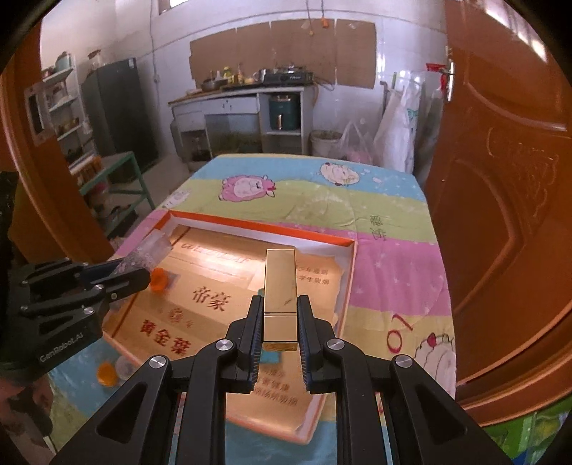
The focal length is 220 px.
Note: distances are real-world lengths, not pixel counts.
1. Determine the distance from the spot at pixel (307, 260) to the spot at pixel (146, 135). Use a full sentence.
The segment joining the spot at pixel (307, 260) and the spot at pixel (146, 135) has a length of 287.2 cm.
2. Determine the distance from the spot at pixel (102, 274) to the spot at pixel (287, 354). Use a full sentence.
The segment joining the spot at pixel (102, 274) and the spot at pixel (287, 354) has a length of 18.5 cm.
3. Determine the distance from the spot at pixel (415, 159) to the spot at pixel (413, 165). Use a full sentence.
The segment joining the spot at pixel (415, 159) and the spot at pixel (413, 165) has a length of 13.3 cm.
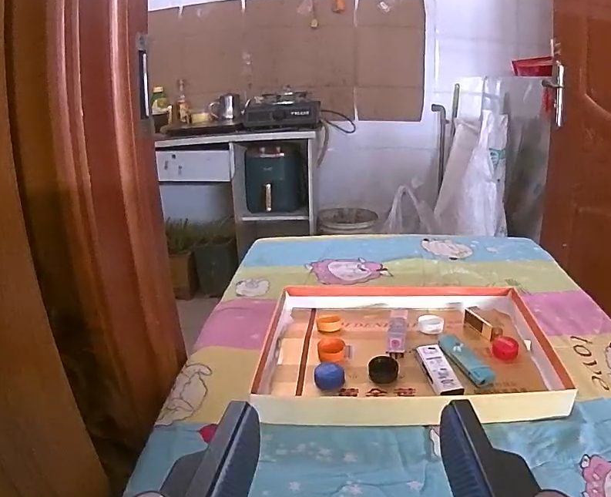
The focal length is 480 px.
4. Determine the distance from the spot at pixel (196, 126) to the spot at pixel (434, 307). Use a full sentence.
The segment joining the spot at pixel (196, 126) and the spot at pixel (434, 307) has a length of 157.2 cm.
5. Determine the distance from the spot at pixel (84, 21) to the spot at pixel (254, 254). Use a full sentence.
The segment joining the spot at pixel (84, 21) and the spot at pixel (254, 254) has a length of 55.7 cm.
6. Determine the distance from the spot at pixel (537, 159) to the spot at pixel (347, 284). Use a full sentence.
The segment joining the spot at pixel (537, 159) and the spot at pixel (347, 284) has a length of 140.6 cm.
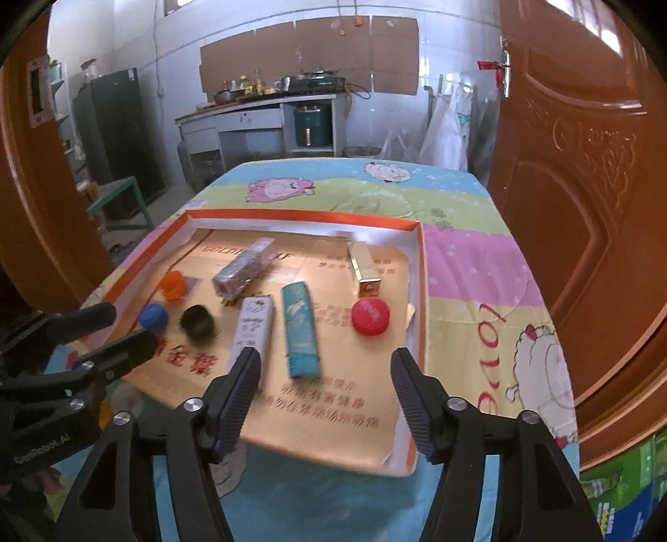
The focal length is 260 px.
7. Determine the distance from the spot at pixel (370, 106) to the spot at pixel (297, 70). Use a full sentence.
The segment joining the spot at pixel (370, 106) and the spot at pixel (297, 70) has a length of 63.8 cm.
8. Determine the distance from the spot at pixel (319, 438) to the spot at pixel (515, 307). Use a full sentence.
The segment joining the spot at pixel (319, 438) and the spot at pixel (515, 307) has a length of 21.1 cm.
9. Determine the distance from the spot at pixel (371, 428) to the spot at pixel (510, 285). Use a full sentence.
The segment joining the spot at pixel (371, 428) and the spot at pixel (510, 285) has a length of 20.5 cm.
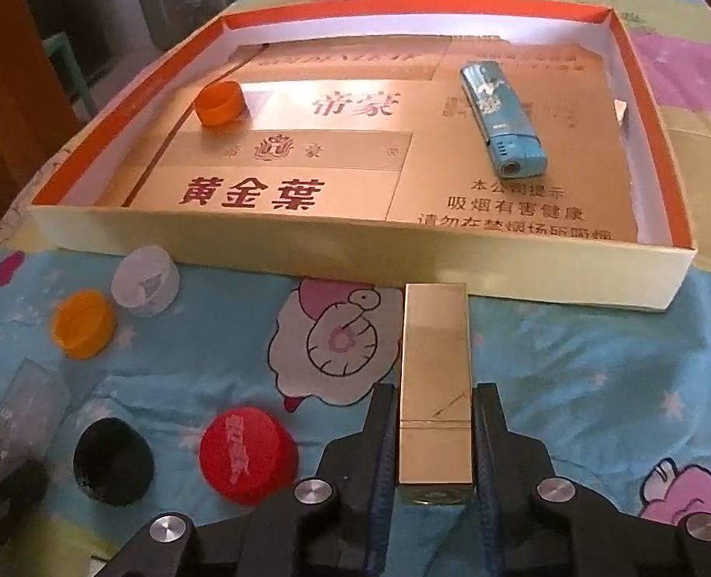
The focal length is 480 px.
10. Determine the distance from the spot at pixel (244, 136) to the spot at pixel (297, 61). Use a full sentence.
The segment joining the spot at pixel (244, 136) and the spot at pixel (297, 61) has a length of 9.4 cm.
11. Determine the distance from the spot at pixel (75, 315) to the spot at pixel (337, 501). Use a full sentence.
The segment joining the spot at pixel (75, 315) and the spot at pixel (337, 501) has a length of 16.4 cm.
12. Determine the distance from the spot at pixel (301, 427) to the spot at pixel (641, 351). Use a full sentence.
The segment joining the spot at pixel (301, 427) and the spot at pixel (641, 351) has a length of 11.3 cm.
